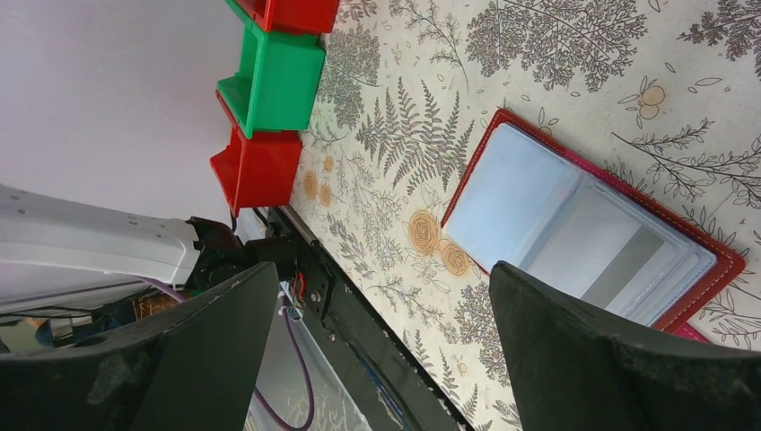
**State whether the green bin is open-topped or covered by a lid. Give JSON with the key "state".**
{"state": "open-topped"}

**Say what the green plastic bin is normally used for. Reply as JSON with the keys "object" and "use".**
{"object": "green plastic bin", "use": "holding and sorting small items"}

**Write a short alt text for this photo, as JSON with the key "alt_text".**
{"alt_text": "View from a gripper with dark fingers over a botanical-patterned surface, with red and green plastic bins and a red-edged object with a clear plastic cover."}

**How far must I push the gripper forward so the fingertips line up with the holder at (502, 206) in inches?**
about 3.6 inches

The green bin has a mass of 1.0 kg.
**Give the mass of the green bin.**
1.0 kg

